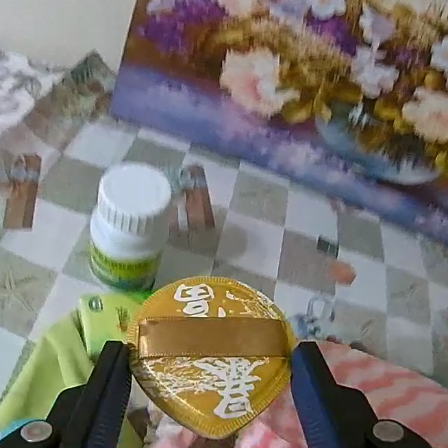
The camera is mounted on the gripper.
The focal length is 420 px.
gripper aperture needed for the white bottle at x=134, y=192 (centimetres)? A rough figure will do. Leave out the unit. 6
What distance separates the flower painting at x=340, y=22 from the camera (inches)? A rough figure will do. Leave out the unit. 15
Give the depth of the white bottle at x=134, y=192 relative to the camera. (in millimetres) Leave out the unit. 279
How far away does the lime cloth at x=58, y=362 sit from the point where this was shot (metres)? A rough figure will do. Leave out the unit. 0.28
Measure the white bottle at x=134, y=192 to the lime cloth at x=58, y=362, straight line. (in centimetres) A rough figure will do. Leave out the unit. 13
